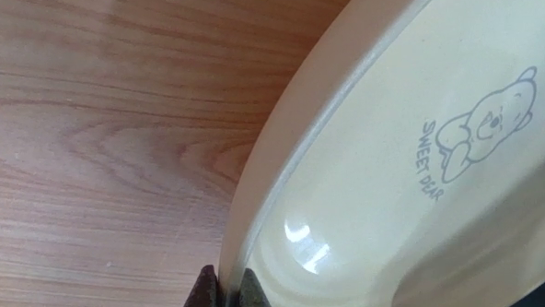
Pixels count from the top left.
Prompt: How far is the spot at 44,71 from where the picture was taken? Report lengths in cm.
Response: 12.9 cm

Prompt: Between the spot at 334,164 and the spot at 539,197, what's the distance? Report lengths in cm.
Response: 10.6 cm

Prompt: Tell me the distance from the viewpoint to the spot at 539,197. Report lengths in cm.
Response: 22.2 cm

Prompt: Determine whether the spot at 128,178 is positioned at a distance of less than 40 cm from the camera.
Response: Yes

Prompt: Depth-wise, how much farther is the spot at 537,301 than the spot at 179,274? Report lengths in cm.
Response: 4.8 cm

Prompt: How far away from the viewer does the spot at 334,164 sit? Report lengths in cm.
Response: 15.5 cm

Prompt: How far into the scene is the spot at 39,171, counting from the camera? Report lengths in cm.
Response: 14.6 cm

